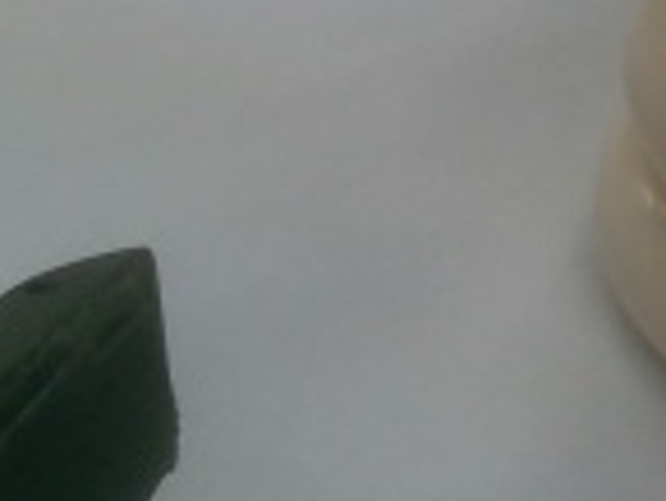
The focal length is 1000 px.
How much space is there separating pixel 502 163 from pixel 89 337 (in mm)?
155

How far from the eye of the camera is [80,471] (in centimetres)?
7.8

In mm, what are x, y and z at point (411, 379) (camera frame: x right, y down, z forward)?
(15, 24, 184)

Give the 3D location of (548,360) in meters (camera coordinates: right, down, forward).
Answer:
(0.041, 0.021, 0.186)

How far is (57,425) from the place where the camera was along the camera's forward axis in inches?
2.96

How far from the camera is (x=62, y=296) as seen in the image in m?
0.082

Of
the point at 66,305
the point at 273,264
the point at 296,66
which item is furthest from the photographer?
the point at 296,66

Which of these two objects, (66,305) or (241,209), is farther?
(241,209)

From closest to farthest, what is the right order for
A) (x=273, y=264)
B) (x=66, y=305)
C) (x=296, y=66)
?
1. (x=66, y=305)
2. (x=273, y=264)
3. (x=296, y=66)

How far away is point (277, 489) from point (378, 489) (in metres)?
0.017

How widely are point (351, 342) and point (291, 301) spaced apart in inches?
0.60

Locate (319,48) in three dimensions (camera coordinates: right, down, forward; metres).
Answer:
(-0.002, -0.050, 0.251)

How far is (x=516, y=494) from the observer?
16.8 cm

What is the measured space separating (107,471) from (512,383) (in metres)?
0.113

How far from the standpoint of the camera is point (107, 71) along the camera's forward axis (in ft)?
0.804

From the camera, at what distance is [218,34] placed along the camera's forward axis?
0.254 metres

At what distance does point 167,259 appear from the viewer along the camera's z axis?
0.672ft

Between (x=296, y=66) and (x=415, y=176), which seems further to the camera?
(x=296, y=66)

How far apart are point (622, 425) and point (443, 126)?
86 millimetres

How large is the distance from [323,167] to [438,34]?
2.27 inches

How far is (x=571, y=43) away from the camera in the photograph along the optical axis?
0.253 meters

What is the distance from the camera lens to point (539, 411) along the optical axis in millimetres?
178
